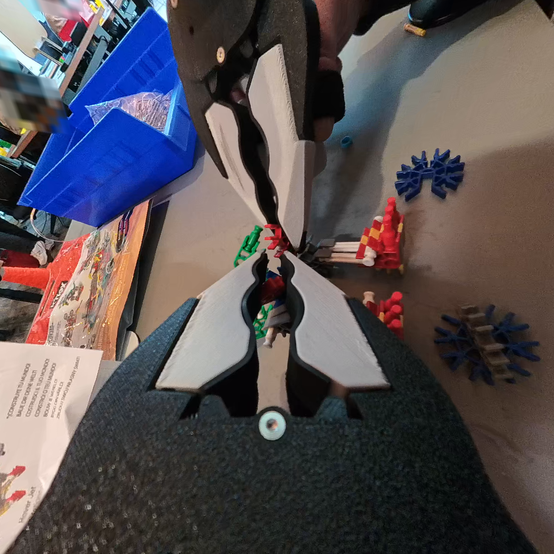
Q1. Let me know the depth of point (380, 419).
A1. 0.056 metres

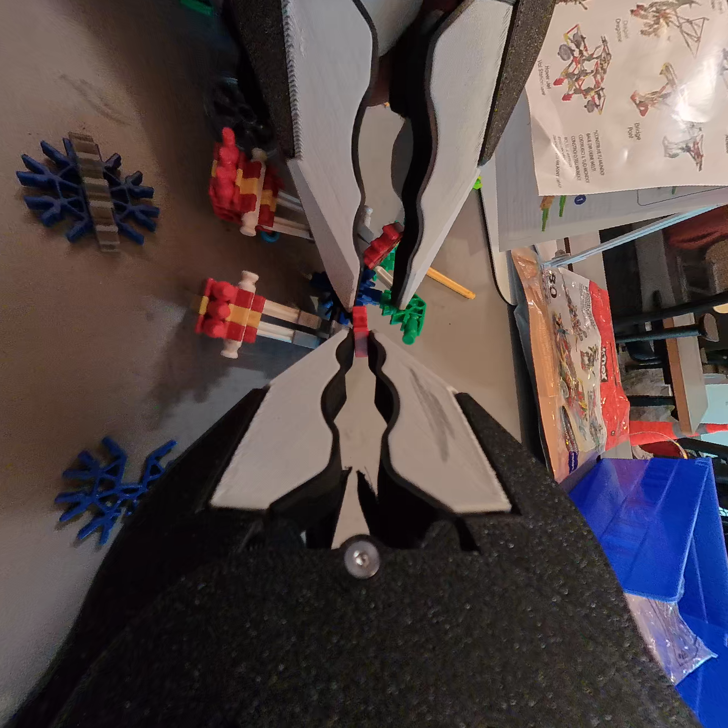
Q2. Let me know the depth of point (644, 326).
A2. 1.247 metres

